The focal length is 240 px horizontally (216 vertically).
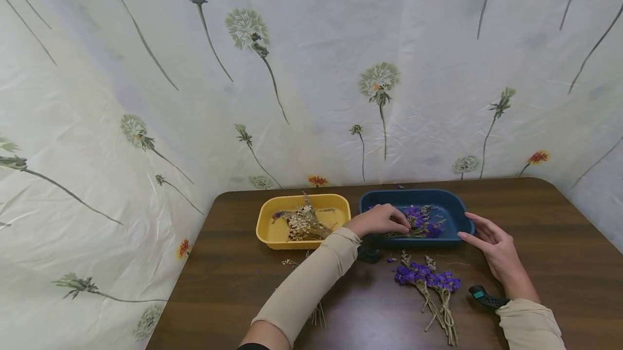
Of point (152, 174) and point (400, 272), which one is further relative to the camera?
point (152, 174)

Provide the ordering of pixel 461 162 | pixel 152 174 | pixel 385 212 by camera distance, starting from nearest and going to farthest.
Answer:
pixel 385 212 → pixel 152 174 → pixel 461 162

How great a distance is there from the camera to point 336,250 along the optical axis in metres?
0.440

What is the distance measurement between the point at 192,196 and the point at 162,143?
19.6 cm

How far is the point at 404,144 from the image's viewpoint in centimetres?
61.9

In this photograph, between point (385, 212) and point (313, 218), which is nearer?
point (385, 212)

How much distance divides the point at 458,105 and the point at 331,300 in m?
0.552

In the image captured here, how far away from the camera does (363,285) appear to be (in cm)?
53.3

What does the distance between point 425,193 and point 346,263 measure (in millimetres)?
342

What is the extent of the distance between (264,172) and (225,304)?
1.300ft

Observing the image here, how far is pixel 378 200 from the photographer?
2.331 feet

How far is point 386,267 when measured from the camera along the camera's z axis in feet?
1.818

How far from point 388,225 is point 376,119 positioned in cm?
28.0

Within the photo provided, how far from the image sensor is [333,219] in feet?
2.200

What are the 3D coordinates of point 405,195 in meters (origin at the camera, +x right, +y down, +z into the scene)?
(0.296, 0.061, 0.674)

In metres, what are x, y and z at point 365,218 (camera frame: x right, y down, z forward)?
(0.133, 0.097, 0.484)

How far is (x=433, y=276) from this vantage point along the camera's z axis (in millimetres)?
503

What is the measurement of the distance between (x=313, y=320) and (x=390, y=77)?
0.578 metres

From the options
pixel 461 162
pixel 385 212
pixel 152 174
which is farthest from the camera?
pixel 461 162

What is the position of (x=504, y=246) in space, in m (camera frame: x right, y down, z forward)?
(0.408, 0.157, 0.478)

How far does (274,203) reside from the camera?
70.3 cm

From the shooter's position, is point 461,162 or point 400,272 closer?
point 400,272

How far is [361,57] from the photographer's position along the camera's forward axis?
479 mm
